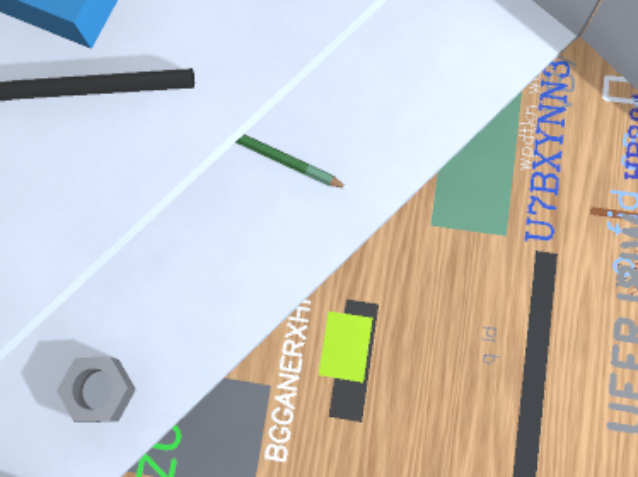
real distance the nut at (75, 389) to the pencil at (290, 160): 7.8 in
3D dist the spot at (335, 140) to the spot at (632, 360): 8.9 in
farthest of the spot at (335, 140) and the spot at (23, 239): The spot at (335, 140)
